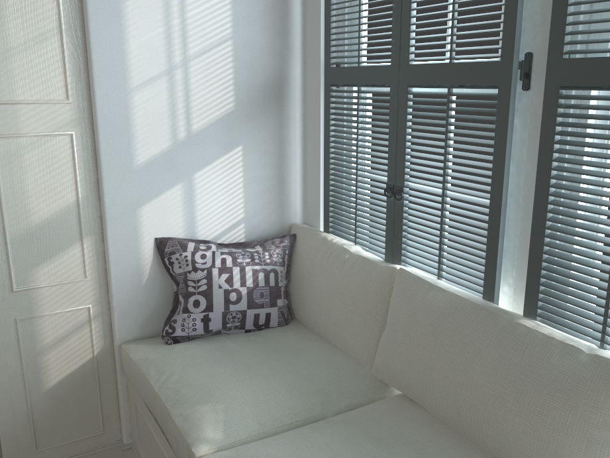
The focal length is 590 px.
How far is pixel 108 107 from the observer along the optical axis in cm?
195

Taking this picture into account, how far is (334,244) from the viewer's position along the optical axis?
6.95ft

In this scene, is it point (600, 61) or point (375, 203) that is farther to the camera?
point (375, 203)

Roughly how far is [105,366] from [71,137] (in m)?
0.84

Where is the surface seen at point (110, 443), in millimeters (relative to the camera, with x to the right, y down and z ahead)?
(-737, 815, 2239)

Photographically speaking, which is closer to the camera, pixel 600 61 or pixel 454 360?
pixel 600 61

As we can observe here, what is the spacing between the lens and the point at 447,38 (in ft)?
5.54

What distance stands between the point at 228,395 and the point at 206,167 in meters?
0.86

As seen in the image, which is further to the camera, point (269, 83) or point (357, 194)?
point (269, 83)

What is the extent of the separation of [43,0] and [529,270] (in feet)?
5.35

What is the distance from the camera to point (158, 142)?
206 centimetres

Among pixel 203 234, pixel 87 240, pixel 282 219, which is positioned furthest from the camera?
pixel 282 219

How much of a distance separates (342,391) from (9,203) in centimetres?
121

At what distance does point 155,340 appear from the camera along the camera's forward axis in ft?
6.93

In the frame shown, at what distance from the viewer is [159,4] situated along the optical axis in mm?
1964

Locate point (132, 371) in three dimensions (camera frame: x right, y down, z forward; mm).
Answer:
(-587, 486, 2010)

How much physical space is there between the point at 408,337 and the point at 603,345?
0.53 metres

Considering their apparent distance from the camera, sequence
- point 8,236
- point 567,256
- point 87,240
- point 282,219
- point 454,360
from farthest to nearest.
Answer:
point 282,219 → point 87,240 → point 8,236 → point 454,360 → point 567,256

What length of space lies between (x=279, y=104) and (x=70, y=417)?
54.8 inches

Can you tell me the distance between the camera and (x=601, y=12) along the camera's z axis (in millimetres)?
1269

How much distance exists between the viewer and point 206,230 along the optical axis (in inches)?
87.4

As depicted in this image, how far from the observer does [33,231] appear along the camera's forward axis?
6.40 ft

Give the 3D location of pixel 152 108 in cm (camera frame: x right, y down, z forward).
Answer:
(-52, -41, 202)
